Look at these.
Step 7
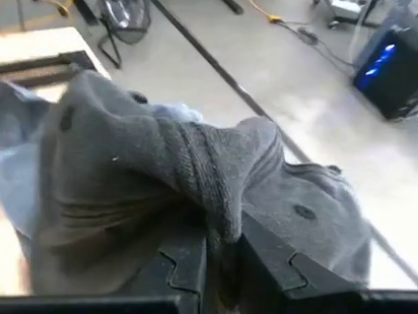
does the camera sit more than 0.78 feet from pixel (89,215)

No.

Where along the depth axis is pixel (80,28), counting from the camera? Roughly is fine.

7 feet.

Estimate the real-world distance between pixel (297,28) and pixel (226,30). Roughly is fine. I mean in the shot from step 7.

3 feet.

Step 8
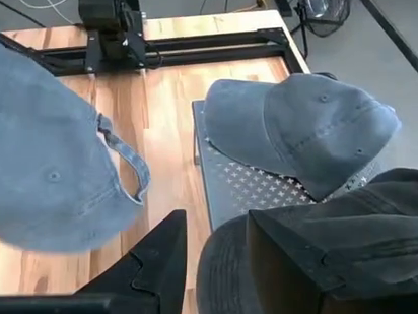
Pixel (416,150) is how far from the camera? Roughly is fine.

6 feet.

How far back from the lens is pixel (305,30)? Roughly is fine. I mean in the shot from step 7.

10 feet.

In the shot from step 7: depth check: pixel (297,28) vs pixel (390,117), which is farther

Pixel (297,28).

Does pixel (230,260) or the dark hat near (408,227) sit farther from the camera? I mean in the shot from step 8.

Pixel (230,260).

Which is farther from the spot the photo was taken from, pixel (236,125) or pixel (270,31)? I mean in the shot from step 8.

Pixel (270,31).

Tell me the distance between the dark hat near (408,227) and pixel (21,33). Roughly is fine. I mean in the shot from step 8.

3 feet.

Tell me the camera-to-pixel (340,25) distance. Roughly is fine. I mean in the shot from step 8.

7 feet.

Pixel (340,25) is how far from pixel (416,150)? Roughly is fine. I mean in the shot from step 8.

3 feet.

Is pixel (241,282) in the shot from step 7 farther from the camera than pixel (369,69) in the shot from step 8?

No.

